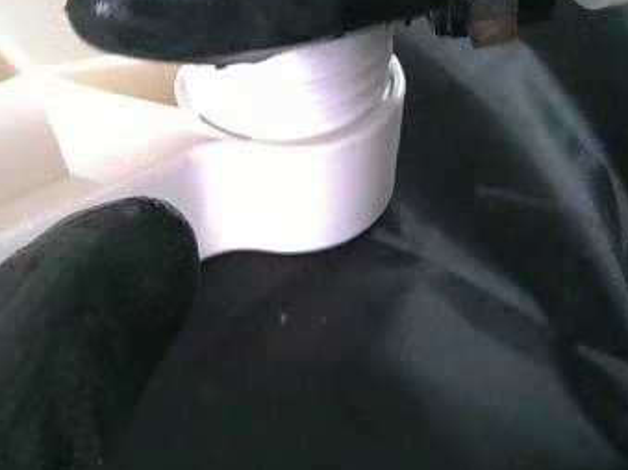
Give the range difference of pixel (169, 304) relative to pixel (56, 367).

21mm.

Distance between pixel (462, 396) and pixel (169, 304) please
a: 425mm
b: 88mm
c: 40mm
d: 194mm

b

What is the distance between pixel (56, 367) and pixel (464, 89), measured point to point?
a: 177mm
b: 123mm

a

Which one is deeper in the image, pixel (464, 89) or pixel (243, 361)?
a: pixel (464, 89)
b: pixel (243, 361)

a

